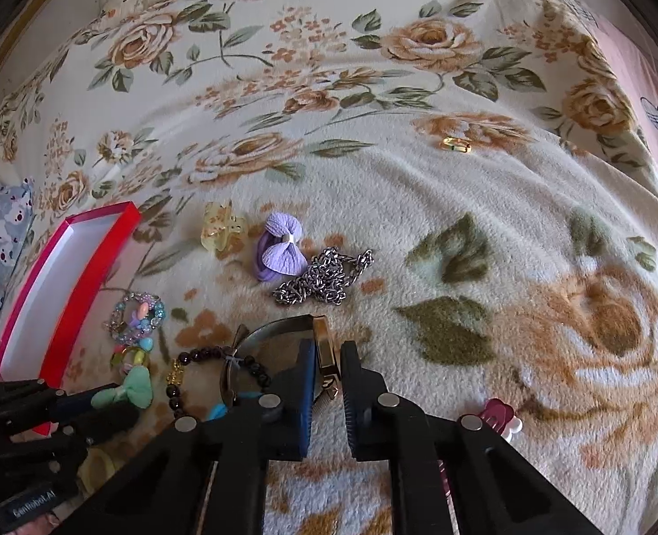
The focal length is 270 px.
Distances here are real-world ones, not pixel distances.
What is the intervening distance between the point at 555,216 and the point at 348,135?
21.4 cm

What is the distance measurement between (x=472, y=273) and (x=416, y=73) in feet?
1.328

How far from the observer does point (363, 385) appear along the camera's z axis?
0.085 meters

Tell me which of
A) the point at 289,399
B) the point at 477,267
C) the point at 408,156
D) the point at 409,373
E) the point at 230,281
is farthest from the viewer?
the point at 408,156

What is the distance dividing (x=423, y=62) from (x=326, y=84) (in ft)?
0.592

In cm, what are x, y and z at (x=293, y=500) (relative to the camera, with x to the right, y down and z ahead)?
(-1.4, 9.4, 8.0)

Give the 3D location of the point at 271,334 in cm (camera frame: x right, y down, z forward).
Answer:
(-3.1, 3.6, 14.2)

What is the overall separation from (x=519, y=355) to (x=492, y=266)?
55mm

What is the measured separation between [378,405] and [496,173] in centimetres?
20.9

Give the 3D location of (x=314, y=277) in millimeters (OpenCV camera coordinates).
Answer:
(-8, 6, 159)

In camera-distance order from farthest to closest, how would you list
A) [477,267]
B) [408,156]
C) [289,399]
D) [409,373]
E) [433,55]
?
[433,55] → [408,156] → [477,267] → [409,373] → [289,399]

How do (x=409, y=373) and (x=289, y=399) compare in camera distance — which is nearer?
(x=289, y=399)

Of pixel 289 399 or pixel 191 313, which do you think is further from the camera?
pixel 191 313

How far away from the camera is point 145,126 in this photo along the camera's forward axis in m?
0.409

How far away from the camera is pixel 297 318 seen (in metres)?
0.142

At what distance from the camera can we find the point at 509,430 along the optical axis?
0.078 metres

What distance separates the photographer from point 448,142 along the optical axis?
22.9 cm

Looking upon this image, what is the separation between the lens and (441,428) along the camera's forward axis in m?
0.066

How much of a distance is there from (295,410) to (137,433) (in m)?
0.119

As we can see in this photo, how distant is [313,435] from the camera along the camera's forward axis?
0.101 meters

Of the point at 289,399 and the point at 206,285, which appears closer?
the point at 289,399

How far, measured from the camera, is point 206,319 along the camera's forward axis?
16.0 centimetres

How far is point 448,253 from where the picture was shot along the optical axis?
0.150 meters
